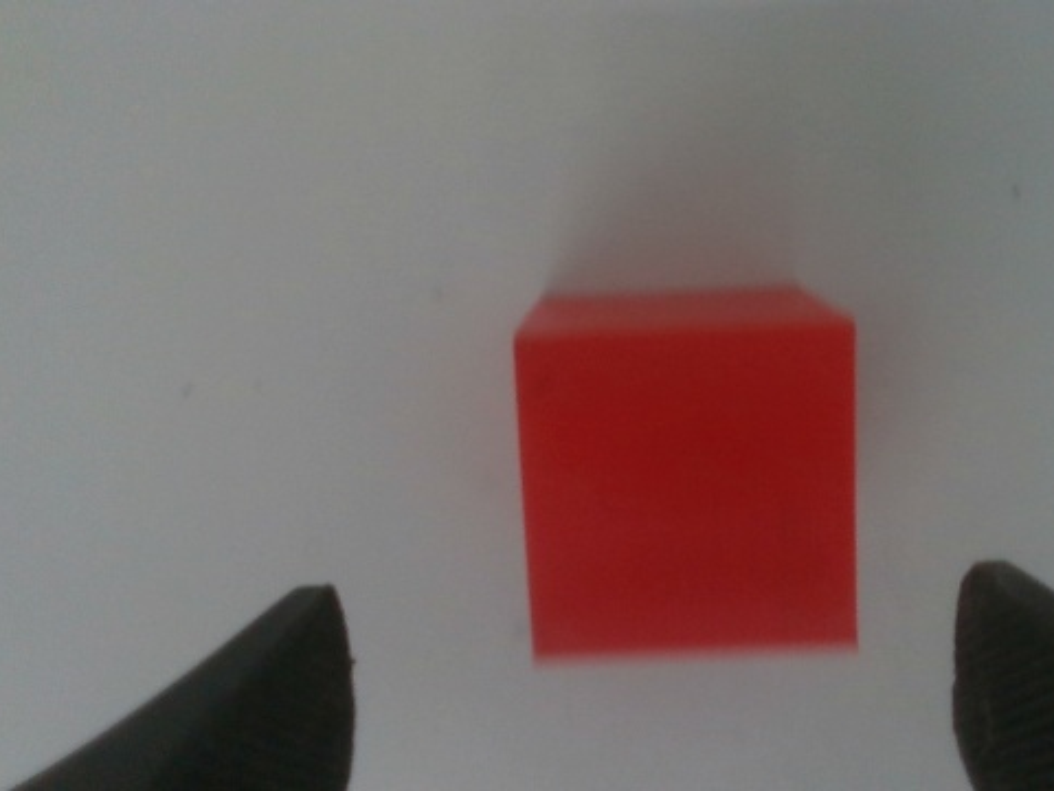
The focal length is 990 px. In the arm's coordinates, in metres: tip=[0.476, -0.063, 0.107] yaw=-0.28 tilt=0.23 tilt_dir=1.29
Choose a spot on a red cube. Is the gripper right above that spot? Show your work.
Red cube: pixel (690, 477)
Spot straight below the gripper: (665, 570)
Error right in the picture ~ 0.004 m
Error up in the picture ~ 0.014 m
Picture right, in the arm's axes = (cos(yaw), sin(yaw)) = (cos(-0.28), sin(-0.28)) = (0.961, -0.276)
Picture up, in the arm's axes = (-sin(yaw), cos(yaw)) = (0.276, 0.961)
Move = error right * picture right + error up * picture up = 0.004 * (0.961, -0.276) + 0.014 * (0.276, 0.961) = (0.008, 0.012) m
Goal = tip + move = (0.476, -0.063) + (0.008, 0.012) = (0.484, -0.051) m
Length of the move = sqrt(0.008**2 + 0.012**2) = 0.014 m
Lined up (within 0.02 m)? 0.014 < 0.02, so yes
